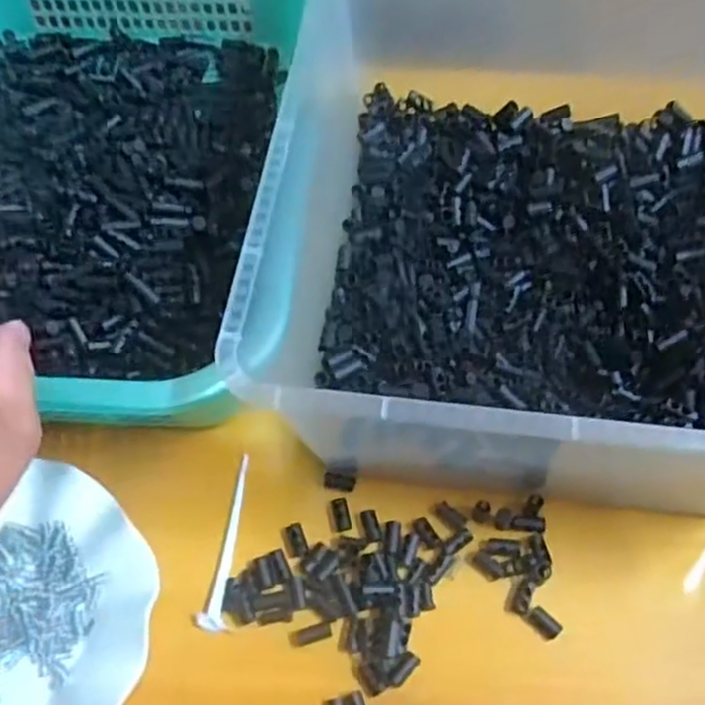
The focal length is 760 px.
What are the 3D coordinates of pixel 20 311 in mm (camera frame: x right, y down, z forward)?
(-204, -24, 490)

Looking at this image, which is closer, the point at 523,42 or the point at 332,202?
the point at 332,202

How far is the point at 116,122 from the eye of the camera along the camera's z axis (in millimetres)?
570

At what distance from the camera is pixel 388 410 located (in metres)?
0.305

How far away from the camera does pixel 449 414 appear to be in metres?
0.301

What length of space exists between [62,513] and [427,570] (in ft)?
0.672

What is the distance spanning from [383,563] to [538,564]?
0.085 metres

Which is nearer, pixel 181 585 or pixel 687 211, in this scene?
pixel 181 585

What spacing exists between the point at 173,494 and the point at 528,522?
0.203 m

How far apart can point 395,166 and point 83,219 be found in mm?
200

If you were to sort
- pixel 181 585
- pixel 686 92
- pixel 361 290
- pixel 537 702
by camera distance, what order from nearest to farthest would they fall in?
pixel 537 702, pixel 181 585, pixel 361 290, pixel 686 92

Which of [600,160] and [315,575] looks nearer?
[315,575]

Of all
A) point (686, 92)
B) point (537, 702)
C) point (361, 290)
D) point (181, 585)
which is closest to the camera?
point (537, 702)

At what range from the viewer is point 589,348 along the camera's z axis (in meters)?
0.446

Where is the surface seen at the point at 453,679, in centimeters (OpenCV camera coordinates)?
(5.2, 17.0, 37.6)

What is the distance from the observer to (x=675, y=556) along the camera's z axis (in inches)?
16.23

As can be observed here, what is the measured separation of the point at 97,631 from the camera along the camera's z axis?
15.65 inches

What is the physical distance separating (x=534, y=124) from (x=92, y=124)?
307 millimetres

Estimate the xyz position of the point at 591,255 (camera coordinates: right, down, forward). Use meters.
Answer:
(0.150, -0.060, 0.475)

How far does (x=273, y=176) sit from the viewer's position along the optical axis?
37.1 cm

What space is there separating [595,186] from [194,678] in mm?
374

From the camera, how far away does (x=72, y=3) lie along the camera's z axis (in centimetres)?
61.8

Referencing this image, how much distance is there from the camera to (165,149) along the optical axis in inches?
21.38
